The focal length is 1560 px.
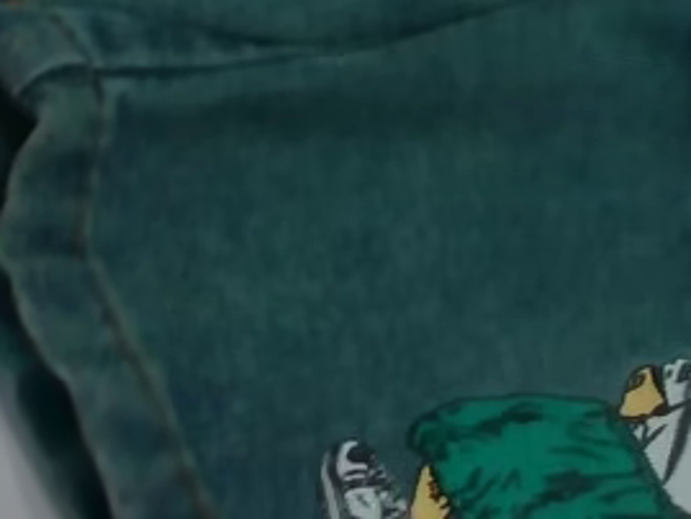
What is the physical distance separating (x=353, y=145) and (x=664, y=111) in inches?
3.97

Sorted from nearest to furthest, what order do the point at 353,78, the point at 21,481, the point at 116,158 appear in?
the point at 21,481 < the point at 116,158 < the point at 353,78

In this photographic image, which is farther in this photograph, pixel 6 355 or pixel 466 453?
pixel 466 453

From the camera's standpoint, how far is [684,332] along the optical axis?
33.2cm

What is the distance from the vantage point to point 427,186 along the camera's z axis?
308 mm

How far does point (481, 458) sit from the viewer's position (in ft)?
0.89

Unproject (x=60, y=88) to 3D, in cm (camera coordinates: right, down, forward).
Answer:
(-4.5, -2.7, 24.3)

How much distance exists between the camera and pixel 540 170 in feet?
1.09

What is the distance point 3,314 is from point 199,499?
40 mm

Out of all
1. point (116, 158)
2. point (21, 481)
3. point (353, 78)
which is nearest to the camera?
point (21, 481)

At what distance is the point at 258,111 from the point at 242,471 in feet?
0.25

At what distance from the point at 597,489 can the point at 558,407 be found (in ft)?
0.06

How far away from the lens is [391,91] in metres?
0.31

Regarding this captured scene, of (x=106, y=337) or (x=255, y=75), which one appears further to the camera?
(x=255, y=75)

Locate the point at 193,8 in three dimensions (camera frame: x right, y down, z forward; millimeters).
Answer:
(-27, -44, 274)

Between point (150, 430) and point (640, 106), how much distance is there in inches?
6.82

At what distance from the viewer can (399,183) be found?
0.30 m

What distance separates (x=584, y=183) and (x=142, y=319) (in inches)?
5.13

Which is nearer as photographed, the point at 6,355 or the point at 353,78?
the point at 6,355

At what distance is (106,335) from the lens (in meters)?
0.24

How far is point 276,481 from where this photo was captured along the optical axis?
24.0 cm

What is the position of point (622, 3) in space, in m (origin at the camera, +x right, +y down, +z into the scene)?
(0.064, -0.059, 0.358)

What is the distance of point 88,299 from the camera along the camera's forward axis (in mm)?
239
